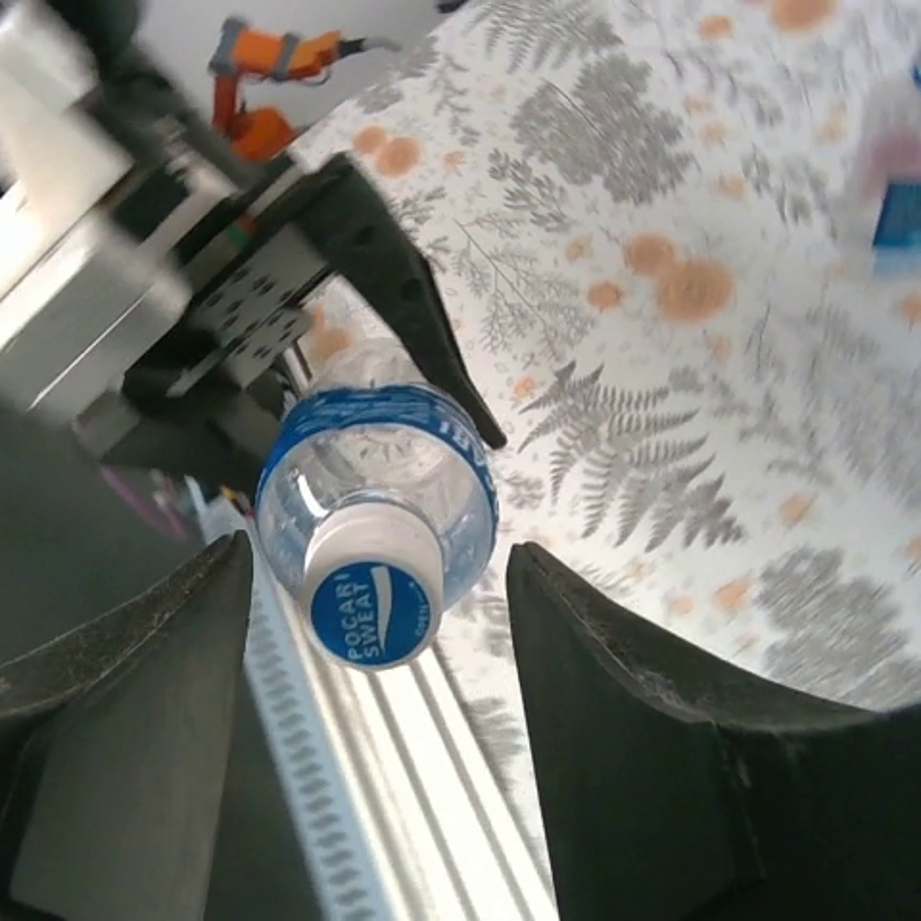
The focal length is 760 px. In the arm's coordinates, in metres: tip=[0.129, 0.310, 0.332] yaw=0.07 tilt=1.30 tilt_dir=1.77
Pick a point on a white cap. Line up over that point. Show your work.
White cap: pixel (373, 584)
Where the gripper would land: (379, 554)
Error right in the picture ≈ -0.001 m
Error up in the picture ≈ -0.006 m
Picture right, in the arm's axes = (cos(yaw), sin(yaw)) = (cos(0.07), sin(0.07)) = (0.998, 0.070)
Picture up, in the arm's axes = (-sin(yaw), cos(yaw)) = (-0.070, 0.998)
Move = error right × picture right + error up × picture up = -0.001 × (0.998, 0.070) + (-0.006) × (-0.070, 0.998) = (-0.001, -0.006) m
New position = tip + move = (0.129, 0.310) + (-0.001, -0.006) = (0.128, 0.304) m
Length of the move = √((-0.001)² + (-0.006)²) = 0.006 m
Lined up already (within 0.02 m)? 0.006 < 0.02, so yes
